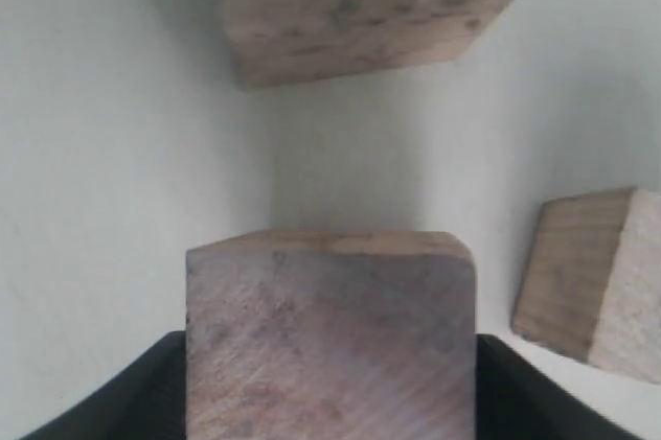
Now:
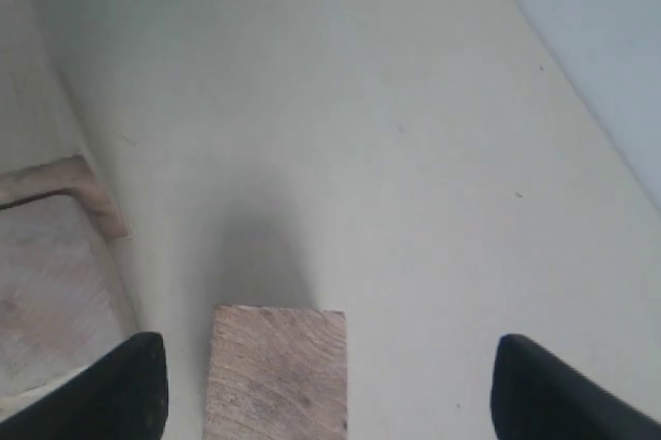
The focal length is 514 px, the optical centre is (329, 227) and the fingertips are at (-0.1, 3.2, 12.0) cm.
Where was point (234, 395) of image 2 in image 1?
[639, 309]
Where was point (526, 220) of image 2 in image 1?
out of view
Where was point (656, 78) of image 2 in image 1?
out of view
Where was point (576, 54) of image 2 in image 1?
out of view
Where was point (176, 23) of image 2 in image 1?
out of view
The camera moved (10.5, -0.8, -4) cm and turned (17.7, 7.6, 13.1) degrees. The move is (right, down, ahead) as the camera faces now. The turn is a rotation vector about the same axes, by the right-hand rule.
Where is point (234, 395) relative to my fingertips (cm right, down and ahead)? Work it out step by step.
Same point in image 1: (639, 309)
Lens distortion: small
With the camera's turn undone = (639, 309) rotated by (-17.7, -7.6, -13.1) degrees = (600, 403)
Disparity in x = 600 - 234 = 366 px
Pixels from centre = 600 - 329 = 271 px
Depth = (focal length · move right - pixels from centre · move ahead) / disparity = (514 · 10.5 - 271 · (-4)) / 366 = (5397 - (-1084)) / 366 = 6481 / 366 = 17.7 cm
Right of the camera = (x - centre x) · depth / focal length = (234 - 329) · 17.7 / 514 = -3.3 cm
Down from the camera = (y - centre y) · depth / focal length = (395 - 227) · 17.7 / 514 = 5.8 cm
From the fingertips = (right, down, depth) - fingertips = (-3.3, 5.8, 17.7) - (-0.1, 3.2, 12.0) = (-3.2, 2.6, 5.7) cm
Between the fingers? no
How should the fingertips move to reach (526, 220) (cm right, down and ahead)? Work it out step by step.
Same point in image 1: out of view, so can't triangulate
Depth ≈ 28.1 cm
Right of the camera = (x - centre x) · depth / focal length = (526 - 329) · 28.1 / 514 = 10.8 cm
Down from the camera = (y - centre y) · depth / focal length = (220 - 227) · 28.1 / 514 = -0.4 cm
From the fingertips = (right, down, depth) - fingertips = (10.8, -0.4, 28.1) - (-0.1, 3.2, 12.0) = (10.9, -3.6, 16.1) cm
Between the fingers? no
